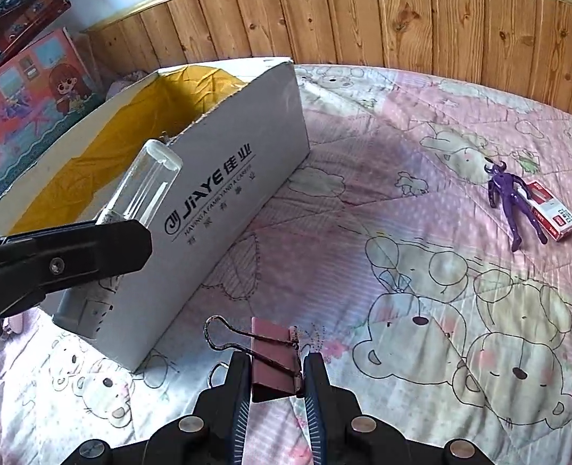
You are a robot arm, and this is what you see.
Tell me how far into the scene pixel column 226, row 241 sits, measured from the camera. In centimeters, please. ~27.9 cm
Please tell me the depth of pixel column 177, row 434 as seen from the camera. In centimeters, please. ~6.4 cm
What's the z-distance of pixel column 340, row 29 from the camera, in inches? ~19.6 in
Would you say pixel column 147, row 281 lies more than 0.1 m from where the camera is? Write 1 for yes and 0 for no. 1
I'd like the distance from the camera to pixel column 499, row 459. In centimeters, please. ~13.1 cm
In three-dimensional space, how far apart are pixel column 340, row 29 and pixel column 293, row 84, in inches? ~12.2 in
